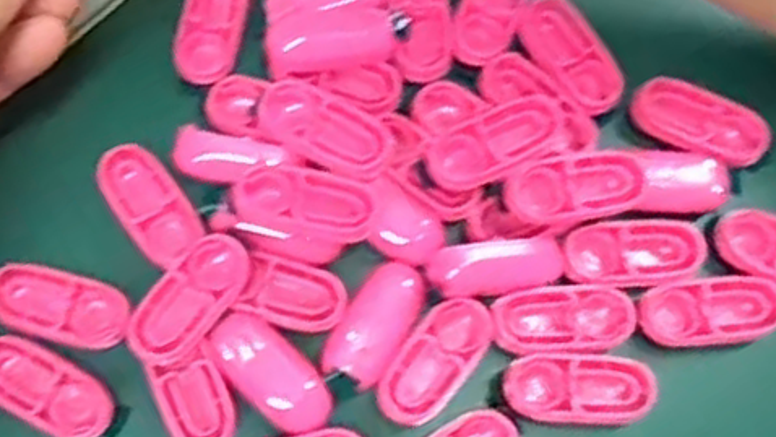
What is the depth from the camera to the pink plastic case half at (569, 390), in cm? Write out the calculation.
Opposite edges: (500, 388), (657, 392)
True span parallel to the image plane: about 3.7 cm
Span in the image = sqrt((657 - 500)^2 + (392 - 388)^2) = 157 px
Focal length: about 1040 px
Distance = focal length * true span / span in the image = 1040 * 3.7 / 157 = 24.5 cm
